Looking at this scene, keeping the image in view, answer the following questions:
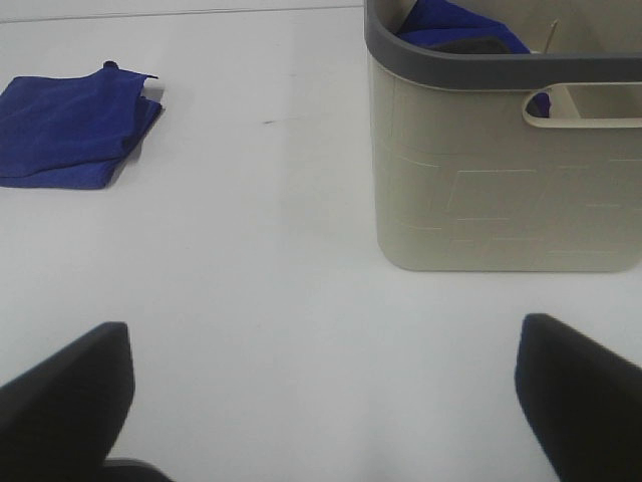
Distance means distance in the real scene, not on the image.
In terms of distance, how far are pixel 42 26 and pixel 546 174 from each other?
692mm

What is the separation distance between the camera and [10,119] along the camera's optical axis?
545 millimetres

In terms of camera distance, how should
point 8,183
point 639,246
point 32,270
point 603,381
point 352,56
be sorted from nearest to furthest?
1. point 603,381
2. point 639,246
3. point 32,270
4. point 8,183
5. point 352,56

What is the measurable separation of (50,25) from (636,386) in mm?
803

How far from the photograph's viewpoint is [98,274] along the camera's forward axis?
435mm

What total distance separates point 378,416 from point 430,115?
0.682 feet

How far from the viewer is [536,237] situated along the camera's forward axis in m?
0.373

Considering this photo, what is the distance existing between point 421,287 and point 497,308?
6.0cm

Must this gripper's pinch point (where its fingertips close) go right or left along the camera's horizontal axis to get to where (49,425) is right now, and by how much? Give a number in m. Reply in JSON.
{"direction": "left", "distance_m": 0.046}

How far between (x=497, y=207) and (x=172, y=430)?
10.68 inches

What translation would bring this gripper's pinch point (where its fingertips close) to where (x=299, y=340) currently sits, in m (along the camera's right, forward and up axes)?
(-0.017, 0.268, -0.059)

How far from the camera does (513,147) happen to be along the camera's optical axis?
0.293 meters

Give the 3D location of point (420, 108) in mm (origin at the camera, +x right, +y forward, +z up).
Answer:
(55, 277, 63)

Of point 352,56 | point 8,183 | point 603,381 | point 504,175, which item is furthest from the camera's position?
point 352,56

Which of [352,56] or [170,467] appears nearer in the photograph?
[170,467]

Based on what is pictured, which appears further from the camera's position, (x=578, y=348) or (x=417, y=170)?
(x=417, y=170)

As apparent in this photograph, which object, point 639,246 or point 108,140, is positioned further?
point 108,140

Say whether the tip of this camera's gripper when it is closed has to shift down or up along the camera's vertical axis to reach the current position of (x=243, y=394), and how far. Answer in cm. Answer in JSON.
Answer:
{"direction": "down", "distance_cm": 9.2}

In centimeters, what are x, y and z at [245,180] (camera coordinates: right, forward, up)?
(-7.6, 50.0, 4.3)

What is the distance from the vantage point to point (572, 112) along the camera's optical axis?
20.96 inches

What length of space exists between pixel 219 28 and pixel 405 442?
56.4 cm

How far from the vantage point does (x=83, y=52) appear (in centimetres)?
65.3

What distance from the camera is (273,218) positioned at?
0.467 m

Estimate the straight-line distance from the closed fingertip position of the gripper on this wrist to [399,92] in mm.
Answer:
191

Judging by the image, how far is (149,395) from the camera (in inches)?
14.46

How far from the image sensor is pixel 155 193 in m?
0.493

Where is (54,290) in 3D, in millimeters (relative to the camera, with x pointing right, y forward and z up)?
(-224, 427, -56)
